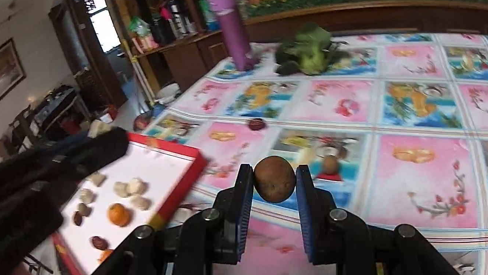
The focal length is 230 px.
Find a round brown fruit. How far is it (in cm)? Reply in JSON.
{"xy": [275, 183], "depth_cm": 11.0}
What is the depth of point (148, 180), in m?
0.30
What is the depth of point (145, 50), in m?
1.77
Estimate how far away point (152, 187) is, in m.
0.29
